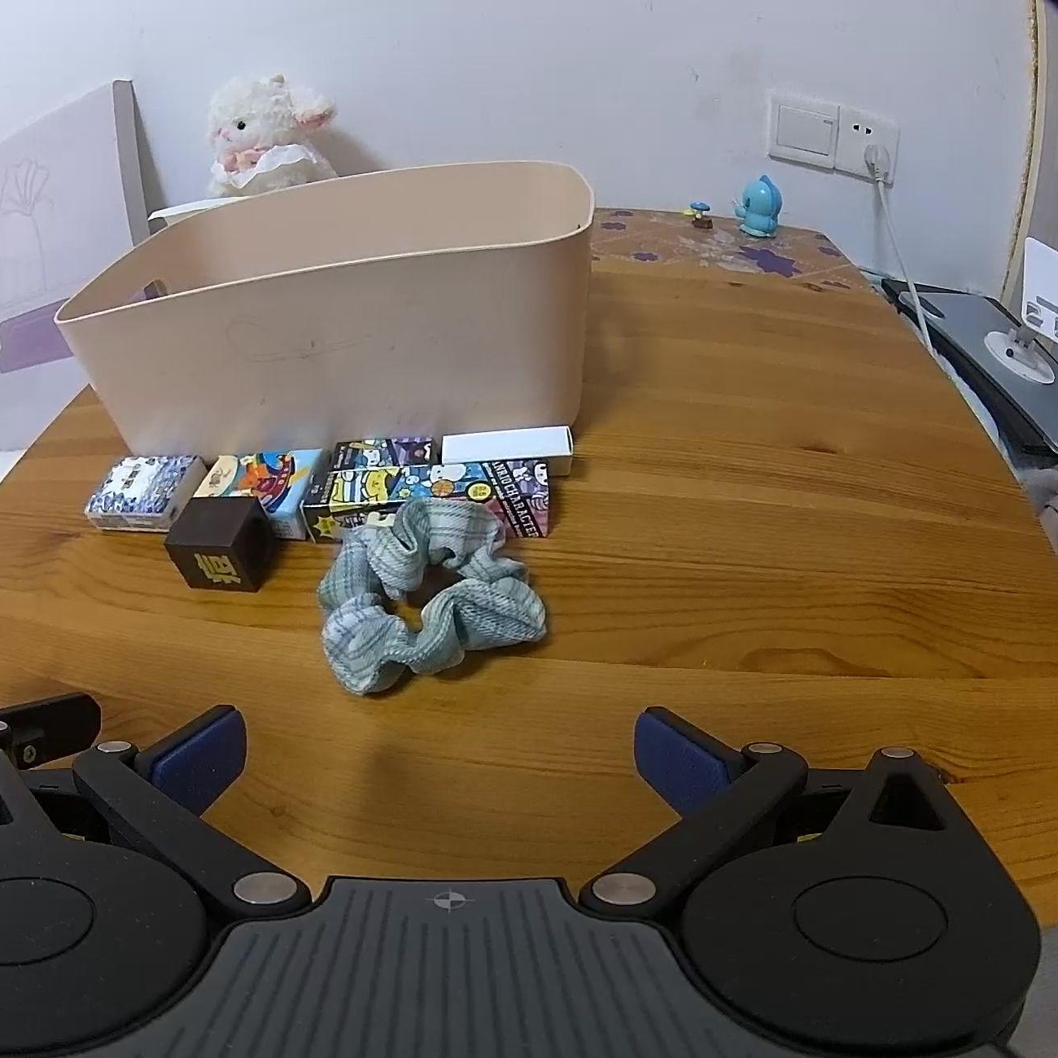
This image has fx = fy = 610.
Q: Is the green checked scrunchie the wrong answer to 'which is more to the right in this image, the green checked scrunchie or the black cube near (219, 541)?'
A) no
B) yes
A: A
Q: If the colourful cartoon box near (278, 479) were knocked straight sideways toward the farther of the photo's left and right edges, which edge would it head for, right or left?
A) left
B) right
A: B
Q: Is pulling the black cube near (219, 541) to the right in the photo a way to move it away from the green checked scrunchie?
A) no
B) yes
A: A
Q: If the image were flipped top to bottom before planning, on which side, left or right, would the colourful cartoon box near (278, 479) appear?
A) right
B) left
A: B
